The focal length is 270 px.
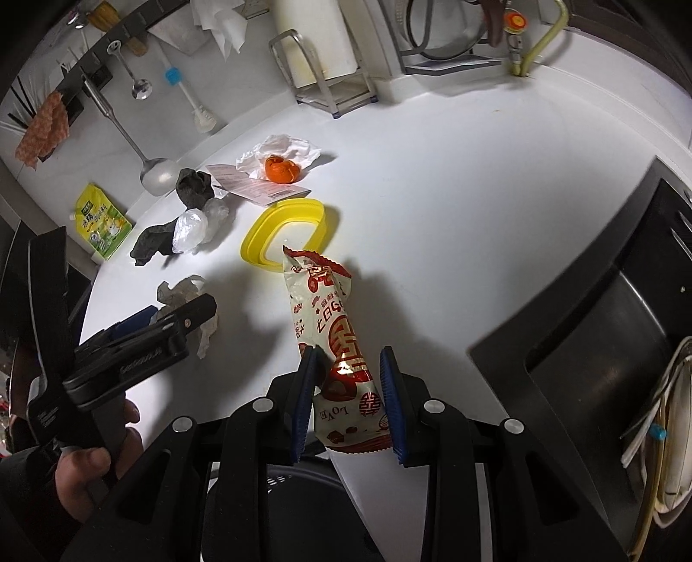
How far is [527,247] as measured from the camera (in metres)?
0.148

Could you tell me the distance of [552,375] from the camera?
10.9 centimetres

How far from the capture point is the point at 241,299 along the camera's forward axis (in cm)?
20.8

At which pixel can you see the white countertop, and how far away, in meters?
(454, 208), 0.183 meters

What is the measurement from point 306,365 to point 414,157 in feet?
0.733

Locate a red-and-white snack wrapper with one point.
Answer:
(331, 329)

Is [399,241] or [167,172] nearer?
[399,241]

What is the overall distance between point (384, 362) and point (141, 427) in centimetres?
25.0

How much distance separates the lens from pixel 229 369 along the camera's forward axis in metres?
0.177

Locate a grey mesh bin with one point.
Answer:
(281, 478)

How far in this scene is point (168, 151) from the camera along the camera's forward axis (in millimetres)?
417

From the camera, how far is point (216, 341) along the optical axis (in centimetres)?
19.5

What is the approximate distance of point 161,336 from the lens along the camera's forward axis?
11.1 centimetres

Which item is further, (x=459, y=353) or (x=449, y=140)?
(x=449, y=140)

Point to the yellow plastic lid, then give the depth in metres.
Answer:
[286,236], 0.227 metres

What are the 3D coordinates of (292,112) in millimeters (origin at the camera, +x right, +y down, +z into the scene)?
(-110, -369, 435)

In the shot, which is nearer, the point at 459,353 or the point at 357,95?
the point at 459,353

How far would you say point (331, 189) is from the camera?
24.1 cm

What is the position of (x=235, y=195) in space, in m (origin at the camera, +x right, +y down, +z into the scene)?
(-0.146, -0.130, 0.309)

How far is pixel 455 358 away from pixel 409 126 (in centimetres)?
27.1

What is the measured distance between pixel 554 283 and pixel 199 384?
264 millimetres
